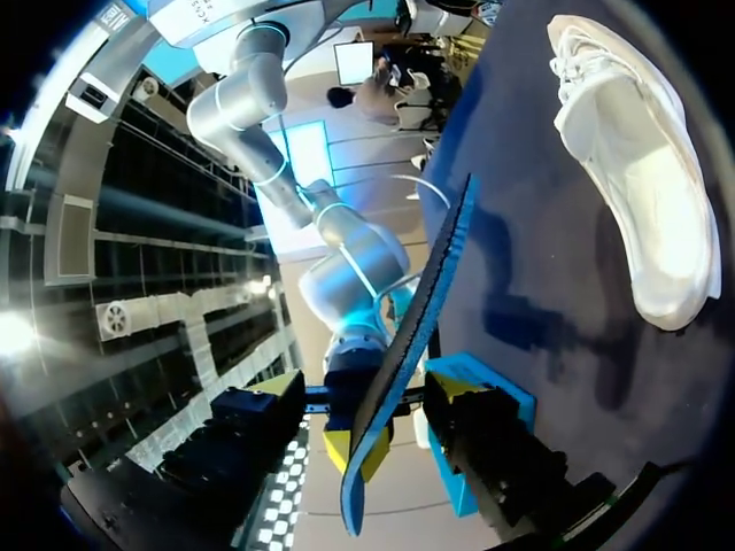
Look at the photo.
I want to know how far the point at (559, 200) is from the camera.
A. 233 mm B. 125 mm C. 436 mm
A
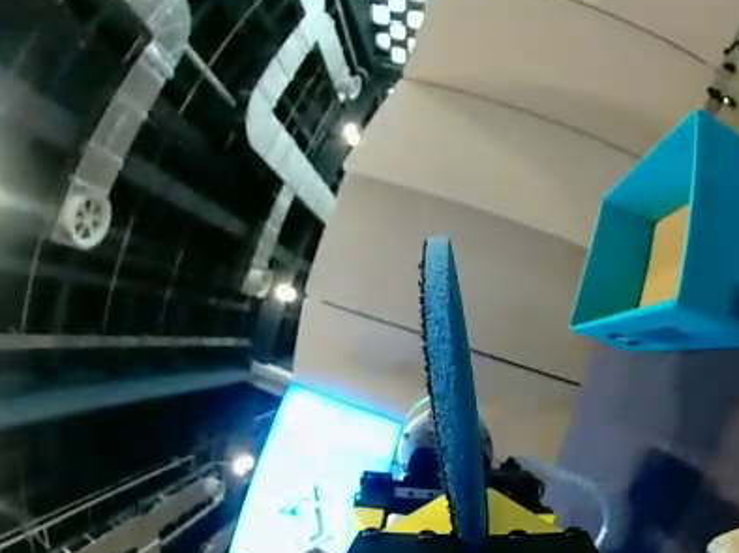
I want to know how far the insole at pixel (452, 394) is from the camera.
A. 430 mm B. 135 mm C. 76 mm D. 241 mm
C
